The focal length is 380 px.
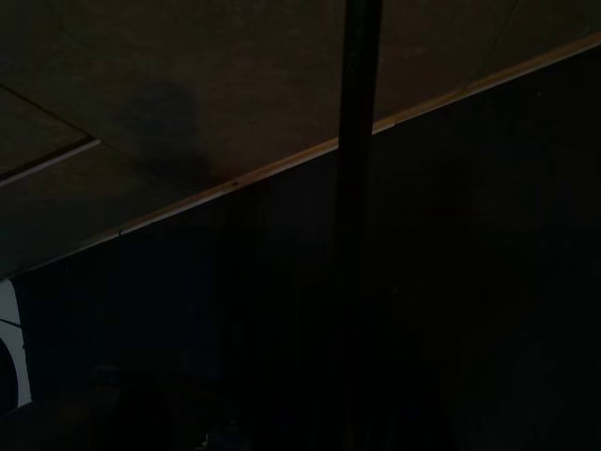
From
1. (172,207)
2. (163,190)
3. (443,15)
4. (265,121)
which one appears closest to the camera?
(443,15)

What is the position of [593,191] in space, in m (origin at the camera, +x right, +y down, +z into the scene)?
(0.459, -0.044, 0.584)

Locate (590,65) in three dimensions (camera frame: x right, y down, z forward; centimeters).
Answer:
(48.7, -25.8, 63.1)

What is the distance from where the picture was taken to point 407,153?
643 millimetres

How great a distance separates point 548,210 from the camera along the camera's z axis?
588 mm

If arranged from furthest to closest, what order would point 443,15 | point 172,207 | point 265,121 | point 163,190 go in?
point 172,207 > point 163,190 > point 265,121 > point 443,15

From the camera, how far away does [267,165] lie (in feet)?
2.000

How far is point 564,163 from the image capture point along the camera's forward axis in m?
0.601

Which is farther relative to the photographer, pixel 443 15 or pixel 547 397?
pixel 547 397

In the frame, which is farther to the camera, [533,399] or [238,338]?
[238,338]

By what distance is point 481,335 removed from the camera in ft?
1.857

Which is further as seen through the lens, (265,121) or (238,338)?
(238,338)

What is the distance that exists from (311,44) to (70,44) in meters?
0.205

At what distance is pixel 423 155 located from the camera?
25.10 inches

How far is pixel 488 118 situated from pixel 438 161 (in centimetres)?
11.3

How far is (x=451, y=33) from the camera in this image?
433mm

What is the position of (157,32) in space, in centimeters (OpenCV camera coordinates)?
(-11.2, -14.6, 29.3)

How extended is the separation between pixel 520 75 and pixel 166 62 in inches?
23.25

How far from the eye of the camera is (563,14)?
481 mm

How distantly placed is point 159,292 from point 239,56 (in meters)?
0.494

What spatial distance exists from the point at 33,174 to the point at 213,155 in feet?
0.680

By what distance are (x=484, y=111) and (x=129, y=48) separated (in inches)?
22.29

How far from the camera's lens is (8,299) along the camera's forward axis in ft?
2.515
